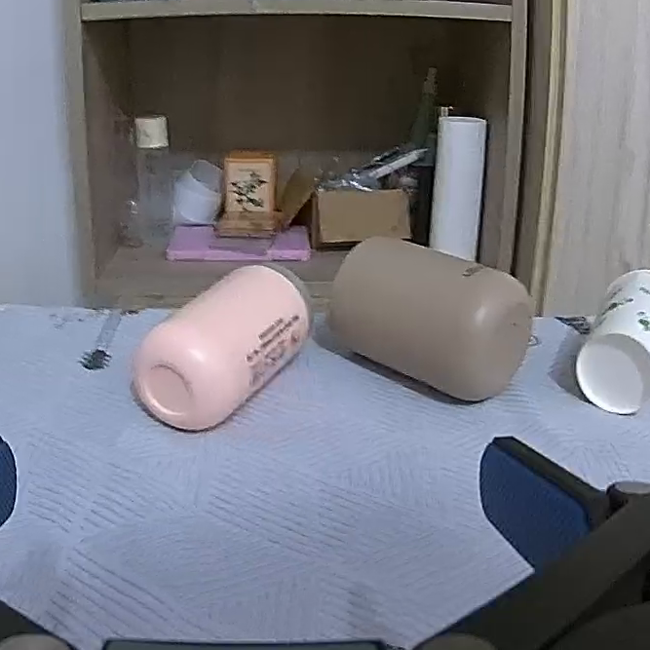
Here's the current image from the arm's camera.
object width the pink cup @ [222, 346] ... 5.8 cm
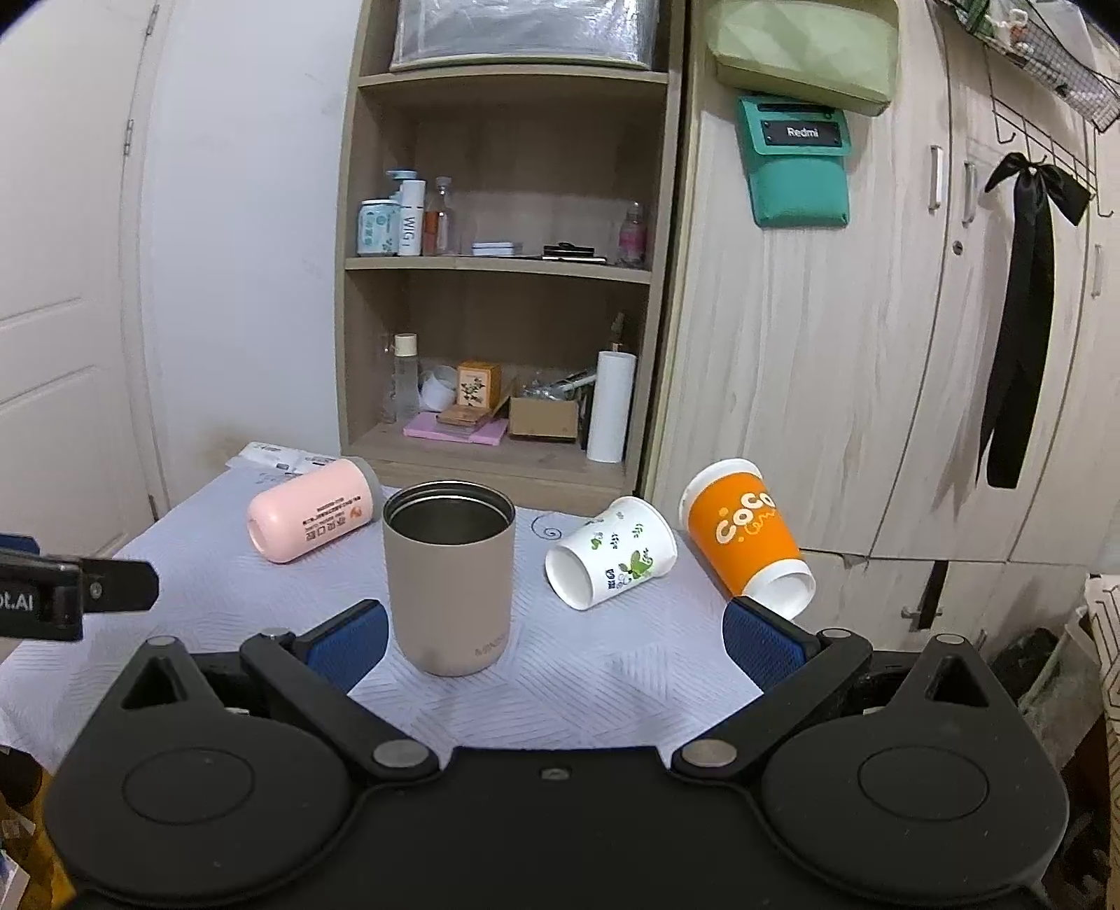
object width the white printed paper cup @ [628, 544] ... 5.6 cm
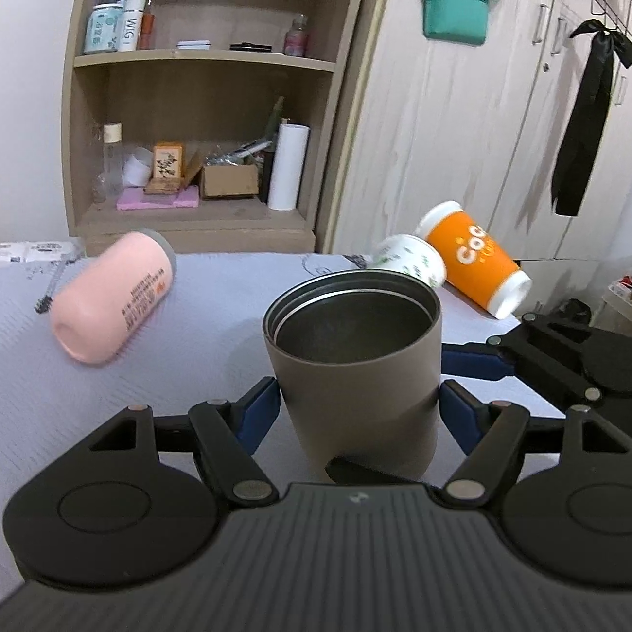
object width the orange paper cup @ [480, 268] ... 6.9 cm
